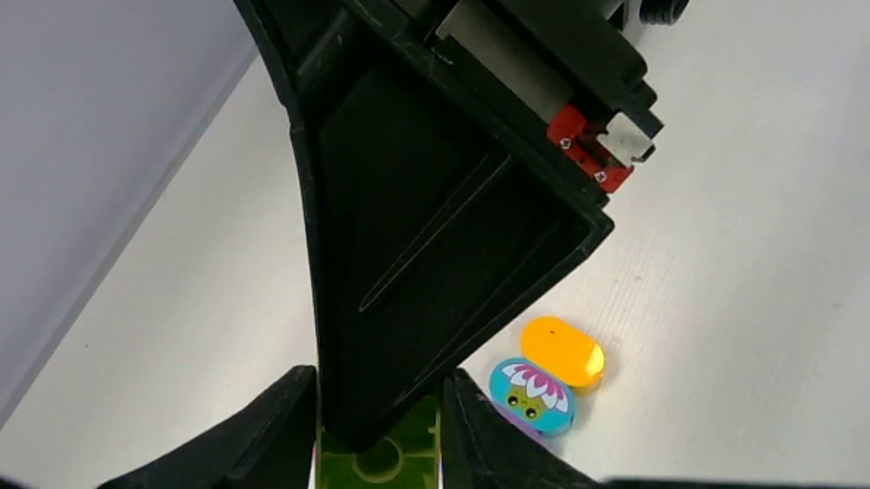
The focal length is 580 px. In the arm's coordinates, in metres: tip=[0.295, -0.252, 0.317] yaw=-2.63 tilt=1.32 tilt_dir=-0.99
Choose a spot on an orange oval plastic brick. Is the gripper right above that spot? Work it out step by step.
Orange oval plastic brick: pixel (555, 347)
Going straight down, the gripper lands at: (373, 380)
Offset right in the picture ≈ 0.052 m
Offset up in the picture ≈ 0.104 m
Picture right, in the arm's axes = (cos(yaw), sin(yaw)) = (cos(-2.63), sin(-2.63)) = (-0.872, -0.490)
Picture up, in the arm's axes = (-sin(yaw), cos(yaw)) = (0.490, -0.872)
Move = offset right · picture right + offset up · picture up = 0.052 · (-0.872, -0.490) + 0.104 · (0.490, -0.872) = (0.006, -0.116) m
Target = tip + move = (0.295, -0.252) + (0.006, -0.116) = (0.301, -0.368) m
Distance to move = √(0.006² + (-0.116)²) = 0.116 m
Lined up (within 0.02 m)? 0.116 ≥ 0.02, so no
